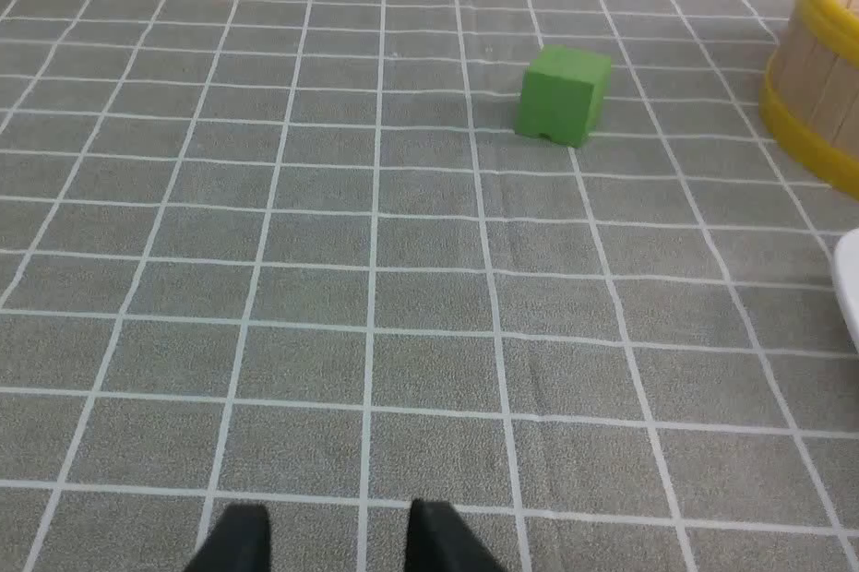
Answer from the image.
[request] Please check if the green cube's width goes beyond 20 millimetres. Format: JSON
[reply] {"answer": true}
